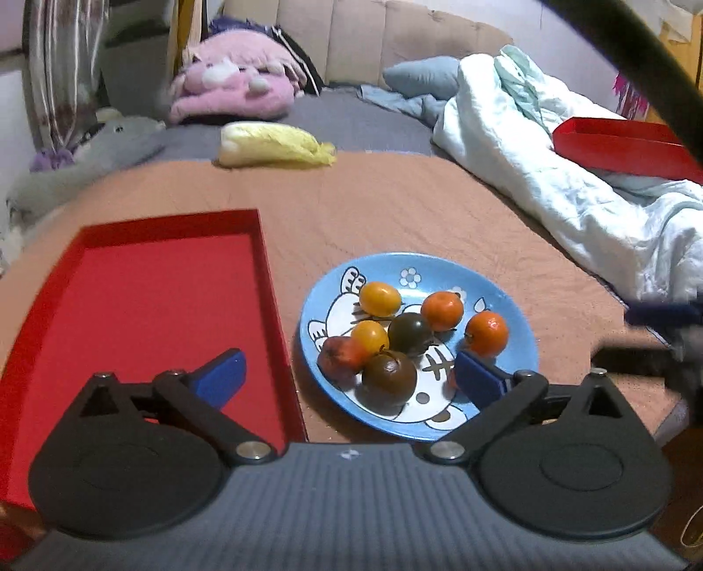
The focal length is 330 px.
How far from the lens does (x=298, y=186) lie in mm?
487

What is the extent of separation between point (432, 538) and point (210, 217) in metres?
0.383

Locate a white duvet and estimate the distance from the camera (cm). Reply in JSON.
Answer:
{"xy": [571, 185], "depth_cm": 43.7}

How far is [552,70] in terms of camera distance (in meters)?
1.724

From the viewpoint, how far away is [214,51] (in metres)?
0.986

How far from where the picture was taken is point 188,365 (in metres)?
0.227

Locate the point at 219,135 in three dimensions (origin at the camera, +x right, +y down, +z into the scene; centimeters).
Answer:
(-31.7, -33.8, 69.0)

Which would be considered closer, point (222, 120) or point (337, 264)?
point (337, 264)

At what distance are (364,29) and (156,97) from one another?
4.099 ft

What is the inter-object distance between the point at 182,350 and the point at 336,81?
69.84 inches

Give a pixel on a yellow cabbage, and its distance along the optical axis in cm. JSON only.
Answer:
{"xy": [273, 145], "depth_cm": 52.6}

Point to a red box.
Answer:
(624, 145)

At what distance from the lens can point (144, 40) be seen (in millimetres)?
1096

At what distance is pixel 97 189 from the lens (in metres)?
0.446

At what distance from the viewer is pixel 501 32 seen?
61.27 inches

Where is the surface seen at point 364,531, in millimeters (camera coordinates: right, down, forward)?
(2, 40, 40)

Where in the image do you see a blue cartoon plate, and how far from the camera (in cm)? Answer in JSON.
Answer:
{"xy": [514, 352], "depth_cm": 25.6}

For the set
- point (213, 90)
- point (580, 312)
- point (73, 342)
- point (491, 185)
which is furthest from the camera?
point (213, 90)

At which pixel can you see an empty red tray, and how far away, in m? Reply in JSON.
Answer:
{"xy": [145, 308], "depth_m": 0.265}

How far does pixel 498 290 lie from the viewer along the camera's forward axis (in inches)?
11.88

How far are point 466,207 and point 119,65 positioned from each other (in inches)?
76.68

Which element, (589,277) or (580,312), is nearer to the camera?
(580,312)
